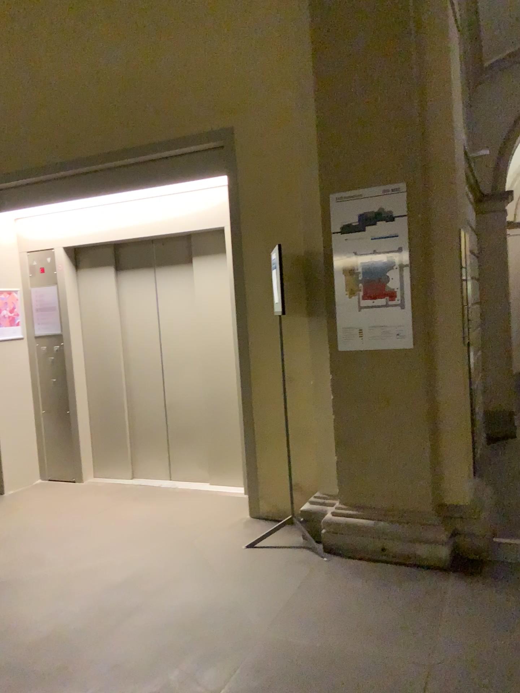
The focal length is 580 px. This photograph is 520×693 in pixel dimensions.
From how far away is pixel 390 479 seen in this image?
331 centimetres

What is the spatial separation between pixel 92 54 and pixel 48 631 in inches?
153

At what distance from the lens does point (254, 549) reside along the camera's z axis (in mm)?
3439

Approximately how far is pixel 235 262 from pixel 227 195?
0.50m

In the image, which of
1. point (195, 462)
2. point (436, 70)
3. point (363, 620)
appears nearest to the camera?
point (363, 620)

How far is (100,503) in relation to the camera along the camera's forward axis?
4.49 meters

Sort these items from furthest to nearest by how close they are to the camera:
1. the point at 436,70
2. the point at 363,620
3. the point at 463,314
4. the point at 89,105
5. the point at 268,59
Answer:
the point at 89,105 > the point at 268,59 > the point at 463,314 > the point at 436,70 > the point at 363,620

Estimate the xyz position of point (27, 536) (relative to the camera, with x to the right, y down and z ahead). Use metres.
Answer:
(-1.57, 1.33, 3.89)

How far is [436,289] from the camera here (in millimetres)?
3268

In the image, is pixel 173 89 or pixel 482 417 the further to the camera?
pixel 173 89

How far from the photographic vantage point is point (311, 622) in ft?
8.62

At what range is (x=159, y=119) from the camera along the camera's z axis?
13.5 ft

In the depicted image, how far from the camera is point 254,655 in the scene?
95.1 inches

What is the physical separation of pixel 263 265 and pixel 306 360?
2.29ft

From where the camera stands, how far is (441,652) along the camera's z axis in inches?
92.7

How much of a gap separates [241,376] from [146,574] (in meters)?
1.38

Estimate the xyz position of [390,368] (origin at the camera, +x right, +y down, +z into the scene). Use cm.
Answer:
(75, 17, 327)

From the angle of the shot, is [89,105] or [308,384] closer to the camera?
[308,384]

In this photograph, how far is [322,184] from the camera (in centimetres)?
333

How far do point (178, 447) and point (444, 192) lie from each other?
2.99 m

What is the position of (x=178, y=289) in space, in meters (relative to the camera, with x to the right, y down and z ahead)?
(-0.67, -0.41, 4.84)

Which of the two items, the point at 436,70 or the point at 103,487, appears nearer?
the point at 436,70

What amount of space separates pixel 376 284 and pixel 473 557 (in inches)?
61.5
